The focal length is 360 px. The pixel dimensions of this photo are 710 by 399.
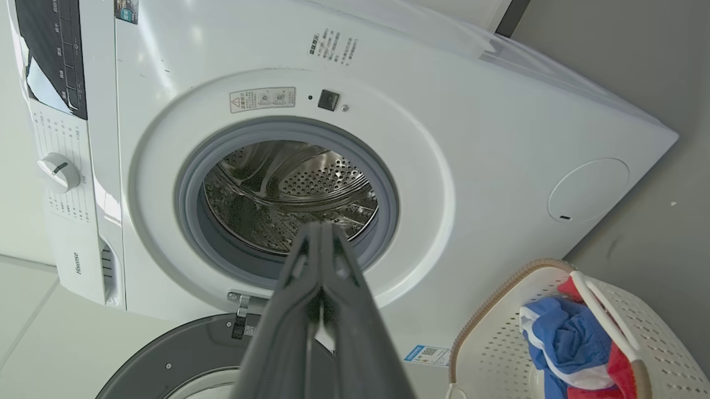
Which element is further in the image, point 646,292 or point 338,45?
point 646,292

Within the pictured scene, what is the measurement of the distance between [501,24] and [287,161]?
0.64m

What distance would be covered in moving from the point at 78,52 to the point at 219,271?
386 mm

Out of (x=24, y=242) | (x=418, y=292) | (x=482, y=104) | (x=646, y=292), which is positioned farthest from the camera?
(x=24, y=242)

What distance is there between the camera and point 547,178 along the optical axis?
1.686 ft

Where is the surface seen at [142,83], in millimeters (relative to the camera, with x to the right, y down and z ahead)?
(-240, -132, 383)

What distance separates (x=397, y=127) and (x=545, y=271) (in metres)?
0.28

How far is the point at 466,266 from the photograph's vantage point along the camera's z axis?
607 mm

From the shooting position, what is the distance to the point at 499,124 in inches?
17.95

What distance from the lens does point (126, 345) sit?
1.05 meters

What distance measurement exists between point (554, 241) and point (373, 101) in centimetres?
37.8

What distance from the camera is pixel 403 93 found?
419mm

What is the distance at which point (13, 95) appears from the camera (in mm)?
846

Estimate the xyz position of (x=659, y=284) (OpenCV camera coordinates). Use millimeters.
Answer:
(404, 114, 501)

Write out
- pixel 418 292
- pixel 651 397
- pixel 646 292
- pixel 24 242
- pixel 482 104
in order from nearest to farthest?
pixel 651 397, pixel 482 104, pixel 646 292, pixel 418 292, pixel 24 242

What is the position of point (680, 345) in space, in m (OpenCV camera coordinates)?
(0.380, 0.171, 0.434)

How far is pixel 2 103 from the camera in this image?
0.87m

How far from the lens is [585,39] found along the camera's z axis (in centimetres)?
73.4

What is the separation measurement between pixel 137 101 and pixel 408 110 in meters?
0.32

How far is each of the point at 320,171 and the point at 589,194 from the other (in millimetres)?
576

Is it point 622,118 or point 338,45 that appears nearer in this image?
point 338,45

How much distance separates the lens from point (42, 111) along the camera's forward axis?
1.329ft

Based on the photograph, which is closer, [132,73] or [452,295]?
[132,73]
